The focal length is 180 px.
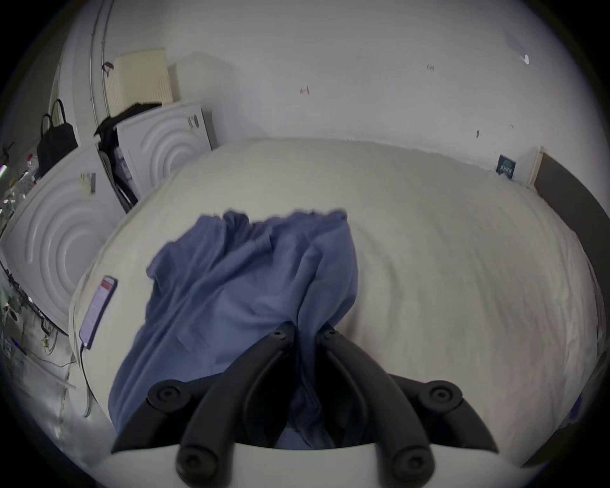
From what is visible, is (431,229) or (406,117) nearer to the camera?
(431,229)

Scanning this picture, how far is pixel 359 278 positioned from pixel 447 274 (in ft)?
0.439

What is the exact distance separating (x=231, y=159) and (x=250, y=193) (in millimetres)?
347

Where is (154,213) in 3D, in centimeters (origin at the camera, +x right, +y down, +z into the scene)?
(-41.9, -8.8, 38.1)

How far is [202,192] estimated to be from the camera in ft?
1.378

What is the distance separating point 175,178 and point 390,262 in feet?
2.442

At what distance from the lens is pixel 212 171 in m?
0.536

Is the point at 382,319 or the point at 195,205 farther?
the point at 195,205

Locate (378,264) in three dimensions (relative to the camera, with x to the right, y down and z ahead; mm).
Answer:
(97, 26, 226)

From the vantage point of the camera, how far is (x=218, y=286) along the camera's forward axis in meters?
0.186

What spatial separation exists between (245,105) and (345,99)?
1.884 ft

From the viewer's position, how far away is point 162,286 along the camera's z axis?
0.606 ft

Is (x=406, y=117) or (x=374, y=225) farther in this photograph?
(x=406, y=117)

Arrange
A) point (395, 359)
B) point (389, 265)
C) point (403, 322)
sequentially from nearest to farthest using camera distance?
1. point (395, 359)
2. point (403, 322)
3. point (389, 265)

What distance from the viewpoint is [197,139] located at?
0.796 metres

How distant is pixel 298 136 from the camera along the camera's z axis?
2.969 feet

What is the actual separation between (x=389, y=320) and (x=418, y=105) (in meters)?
1.020

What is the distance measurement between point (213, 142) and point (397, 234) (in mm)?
1296

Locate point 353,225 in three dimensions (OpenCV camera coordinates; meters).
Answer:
(0.077, -0.032, 0.283)

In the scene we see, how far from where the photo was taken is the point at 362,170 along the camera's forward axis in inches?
17.61

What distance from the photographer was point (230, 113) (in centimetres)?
86.6

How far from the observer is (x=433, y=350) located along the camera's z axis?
0.139m

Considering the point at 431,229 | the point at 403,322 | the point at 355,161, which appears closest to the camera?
the point at 403,322
